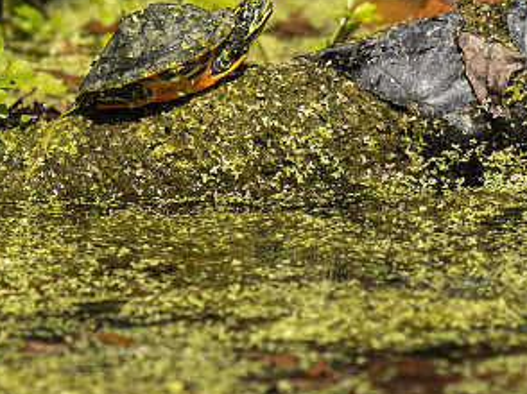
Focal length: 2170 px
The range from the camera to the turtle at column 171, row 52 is 129.2 cm.
